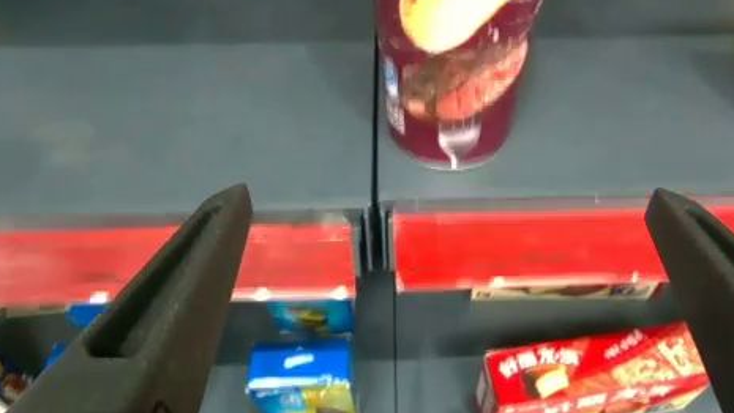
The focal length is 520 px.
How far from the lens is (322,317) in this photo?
57.3cm

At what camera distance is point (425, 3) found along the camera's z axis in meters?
0.19

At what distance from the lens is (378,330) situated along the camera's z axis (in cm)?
60.8

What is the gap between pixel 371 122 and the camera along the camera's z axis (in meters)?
0.28

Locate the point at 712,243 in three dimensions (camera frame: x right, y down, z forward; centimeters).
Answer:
(6.9, 0.7, 9.5)

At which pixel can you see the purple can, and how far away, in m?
[456, 44], 0.200 m

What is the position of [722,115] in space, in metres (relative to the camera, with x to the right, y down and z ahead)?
(0.188, -0.048, 0.254)

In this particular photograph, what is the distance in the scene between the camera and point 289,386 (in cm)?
45.8

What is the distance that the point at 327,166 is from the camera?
26.0 centimetres

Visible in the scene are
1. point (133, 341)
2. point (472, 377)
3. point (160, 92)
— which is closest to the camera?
point (133, 341)

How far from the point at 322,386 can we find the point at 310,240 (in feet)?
0.86

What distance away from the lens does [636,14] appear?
31.5 cm

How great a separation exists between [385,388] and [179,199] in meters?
0.39

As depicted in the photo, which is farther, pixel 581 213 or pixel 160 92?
pixel 160 92

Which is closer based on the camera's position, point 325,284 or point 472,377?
point 325,284

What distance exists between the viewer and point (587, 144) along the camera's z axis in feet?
0.82

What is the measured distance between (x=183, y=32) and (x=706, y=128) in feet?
1.04

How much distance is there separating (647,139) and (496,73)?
0.10 metres
